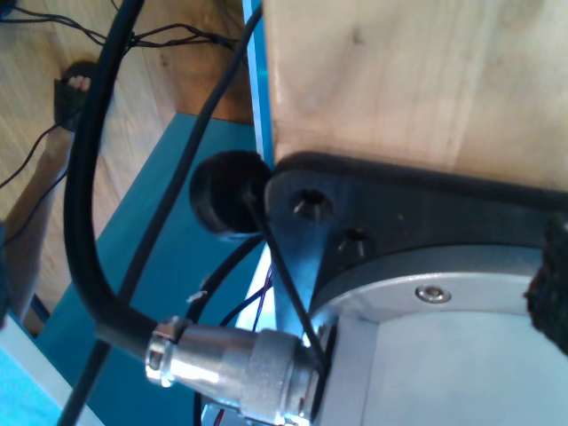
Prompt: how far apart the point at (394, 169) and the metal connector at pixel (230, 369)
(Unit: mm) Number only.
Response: 72

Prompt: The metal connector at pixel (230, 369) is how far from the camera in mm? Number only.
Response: 151

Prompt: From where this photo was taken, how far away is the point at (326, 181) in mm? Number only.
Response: 128

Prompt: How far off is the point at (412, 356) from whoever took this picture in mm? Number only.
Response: 131

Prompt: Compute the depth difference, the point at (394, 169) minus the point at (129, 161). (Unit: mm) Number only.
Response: -1402

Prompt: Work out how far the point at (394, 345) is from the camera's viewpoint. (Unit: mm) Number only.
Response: 137

